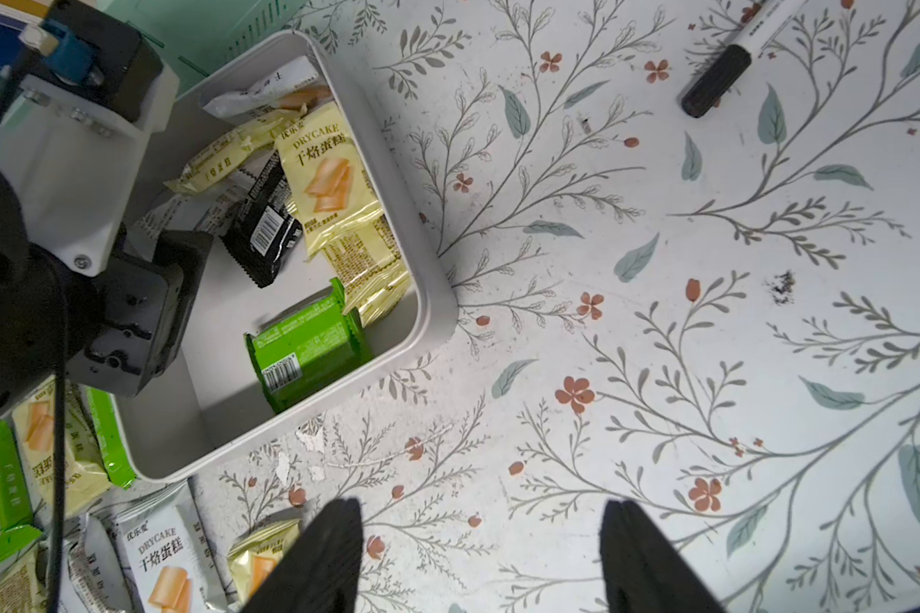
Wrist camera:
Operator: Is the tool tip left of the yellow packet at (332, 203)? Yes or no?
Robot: no
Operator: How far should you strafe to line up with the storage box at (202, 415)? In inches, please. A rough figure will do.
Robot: left by 7
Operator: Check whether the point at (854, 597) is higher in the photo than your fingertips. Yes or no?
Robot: no
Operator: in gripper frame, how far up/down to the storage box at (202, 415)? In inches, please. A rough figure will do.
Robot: down by 5
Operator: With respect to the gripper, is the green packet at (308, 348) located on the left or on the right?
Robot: left
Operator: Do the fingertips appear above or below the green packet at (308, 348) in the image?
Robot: below
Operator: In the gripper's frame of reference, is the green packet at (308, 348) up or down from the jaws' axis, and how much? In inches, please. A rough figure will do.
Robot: down by 3
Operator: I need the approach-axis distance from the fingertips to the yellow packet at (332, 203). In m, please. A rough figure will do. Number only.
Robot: 0.18
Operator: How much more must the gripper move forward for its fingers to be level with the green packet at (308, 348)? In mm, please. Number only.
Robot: 165
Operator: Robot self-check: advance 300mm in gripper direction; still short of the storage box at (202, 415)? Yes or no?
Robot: no
